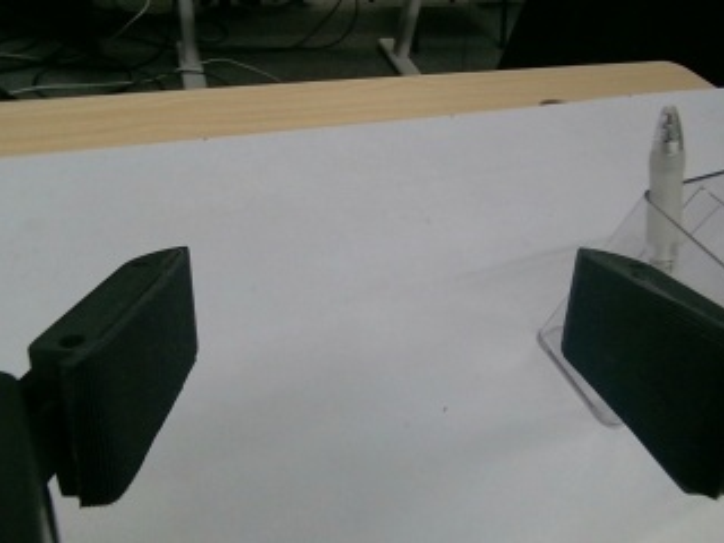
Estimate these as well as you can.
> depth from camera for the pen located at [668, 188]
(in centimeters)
19.0 centimeters
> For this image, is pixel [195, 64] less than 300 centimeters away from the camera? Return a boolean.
true
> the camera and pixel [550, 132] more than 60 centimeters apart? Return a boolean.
false
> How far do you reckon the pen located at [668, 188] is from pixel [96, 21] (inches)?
77.6 inches
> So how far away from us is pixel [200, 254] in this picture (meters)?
0.270 meters
